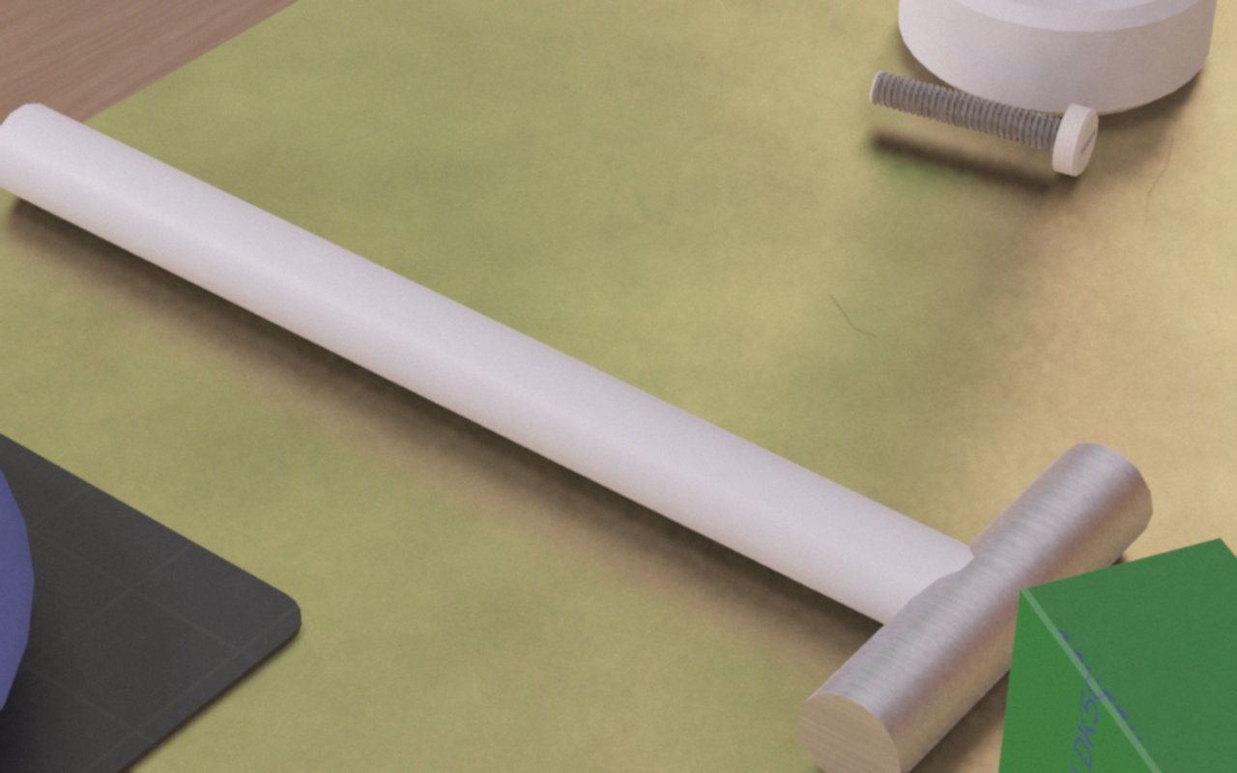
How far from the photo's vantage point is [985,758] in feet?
2.64

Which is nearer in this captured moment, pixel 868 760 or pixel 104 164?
pixel 868 760

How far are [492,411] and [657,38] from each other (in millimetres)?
196

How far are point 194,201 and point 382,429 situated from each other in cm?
8.3

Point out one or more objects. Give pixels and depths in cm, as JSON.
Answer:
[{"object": "hammer", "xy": [629, 443], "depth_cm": 85.7}]

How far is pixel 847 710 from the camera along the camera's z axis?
2.573ft

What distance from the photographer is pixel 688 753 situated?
805 mm

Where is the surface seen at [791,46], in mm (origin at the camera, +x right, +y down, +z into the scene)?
(50, -98, 1034)

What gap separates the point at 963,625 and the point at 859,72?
10.38 inches

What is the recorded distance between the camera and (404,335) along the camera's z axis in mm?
889

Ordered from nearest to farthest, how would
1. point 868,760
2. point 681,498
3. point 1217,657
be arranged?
1. point 1217,657
2. point 868,760
3. point 681,498

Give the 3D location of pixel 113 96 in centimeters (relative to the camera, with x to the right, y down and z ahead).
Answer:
(-37.6, -21.7, 267.5)

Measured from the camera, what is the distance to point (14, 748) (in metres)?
0.80

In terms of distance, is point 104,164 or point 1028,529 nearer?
point 1028,529

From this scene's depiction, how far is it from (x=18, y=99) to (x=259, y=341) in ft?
5.89

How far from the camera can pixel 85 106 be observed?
266.3 centimetres

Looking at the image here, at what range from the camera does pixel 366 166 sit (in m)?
0.98

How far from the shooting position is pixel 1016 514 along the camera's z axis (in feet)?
2.73
